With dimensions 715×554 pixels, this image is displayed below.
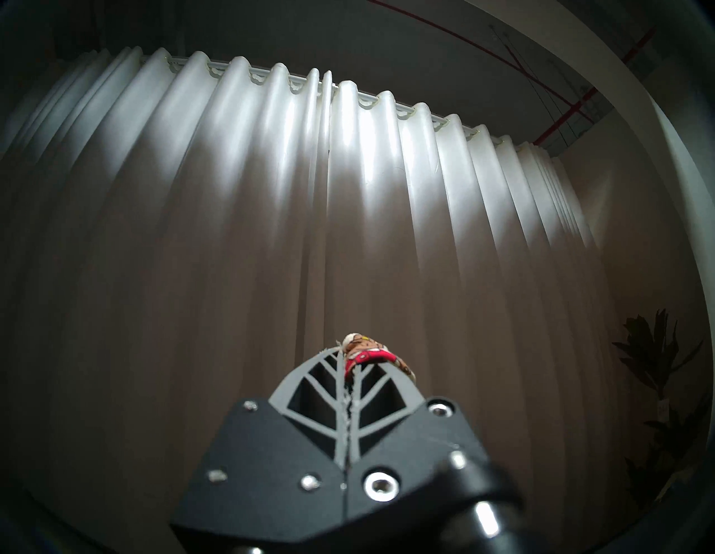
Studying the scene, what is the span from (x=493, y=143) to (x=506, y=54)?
119.56 inches

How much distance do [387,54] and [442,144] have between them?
288.9cm

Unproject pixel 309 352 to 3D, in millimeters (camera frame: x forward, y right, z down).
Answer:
(811, -129, 232)

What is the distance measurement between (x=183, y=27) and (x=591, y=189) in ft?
14.999

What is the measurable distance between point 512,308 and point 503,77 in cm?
408.4

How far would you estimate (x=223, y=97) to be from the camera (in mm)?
1100

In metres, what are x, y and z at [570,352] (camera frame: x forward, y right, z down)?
(1.146, 1.029, 0.365)

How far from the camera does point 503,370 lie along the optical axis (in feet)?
3.396

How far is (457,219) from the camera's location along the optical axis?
1.363 meters

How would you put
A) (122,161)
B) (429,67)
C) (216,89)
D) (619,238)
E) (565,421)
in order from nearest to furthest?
(122,161) < (565,421) < (216,89) < (619,238) < (429,67)

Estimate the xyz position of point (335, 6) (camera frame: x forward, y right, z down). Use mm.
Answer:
(2803, -207, -3326)

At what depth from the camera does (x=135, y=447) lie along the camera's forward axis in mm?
579

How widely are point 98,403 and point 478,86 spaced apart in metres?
5.136

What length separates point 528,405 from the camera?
1012mm

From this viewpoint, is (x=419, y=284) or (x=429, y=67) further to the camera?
(x=429, y=67)

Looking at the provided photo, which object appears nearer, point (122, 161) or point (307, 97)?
point (122, 161)

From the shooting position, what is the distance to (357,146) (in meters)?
1.272

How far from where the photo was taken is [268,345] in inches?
31.40

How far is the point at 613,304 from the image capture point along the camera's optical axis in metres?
1.443

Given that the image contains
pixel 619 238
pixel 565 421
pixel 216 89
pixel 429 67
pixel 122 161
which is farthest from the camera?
pixel 429 67

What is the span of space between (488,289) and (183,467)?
4.184ft

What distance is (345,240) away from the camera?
104.1 cm

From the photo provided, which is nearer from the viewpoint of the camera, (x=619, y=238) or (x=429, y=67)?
(x=619, y=238)
